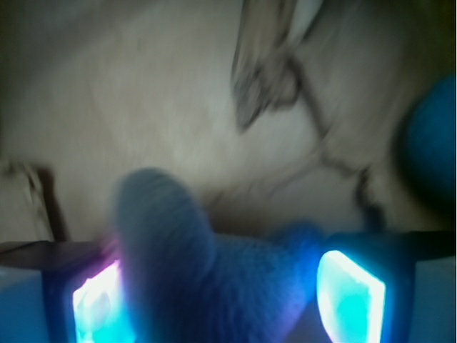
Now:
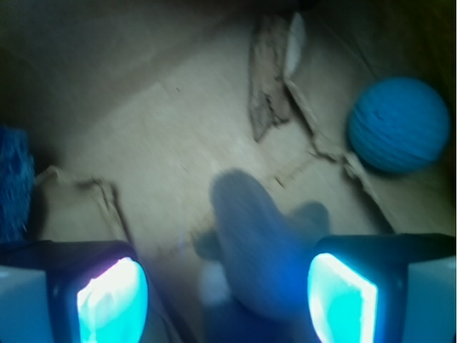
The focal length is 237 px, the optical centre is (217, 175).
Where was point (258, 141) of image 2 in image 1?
[242, 131]
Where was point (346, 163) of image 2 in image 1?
[365, 179]
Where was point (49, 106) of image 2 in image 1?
out of view
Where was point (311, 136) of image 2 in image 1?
[325, 133]
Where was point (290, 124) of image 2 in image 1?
[293, 110]
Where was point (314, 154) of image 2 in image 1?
[320, 160]
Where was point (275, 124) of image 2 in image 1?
[273, 107]
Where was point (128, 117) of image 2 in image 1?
[72, 80]
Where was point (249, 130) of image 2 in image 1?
[232, 112]
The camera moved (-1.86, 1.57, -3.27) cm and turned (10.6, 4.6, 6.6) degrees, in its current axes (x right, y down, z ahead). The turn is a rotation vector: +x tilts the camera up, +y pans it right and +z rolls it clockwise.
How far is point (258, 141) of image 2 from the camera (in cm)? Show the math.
In image 1: (242, 131)
Lens distortion: small
Without the rotation = (242, 131) rotated by (-10.6, -4.6, -6.6) degrees = (220, 174)
Disparity in x = 220 − 258 = -38 px
Pixels from centre = 220 − 217 = 3 px
Depth = (focal length × move right − pixels from centre × move ahead) ÷ disparity = (237 × (-1.86) − 3 × (-3.27)) ÷ (-38) = (-440.82 − (-9.81)) ÷ (-38) = -431.01 ÷ (-38) = 11.3 cm
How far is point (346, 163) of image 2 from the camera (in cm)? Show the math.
In image 1: (365, 179)
Lens distortion: too large to triangulate
Estimated depth ≈ 11.0 cm
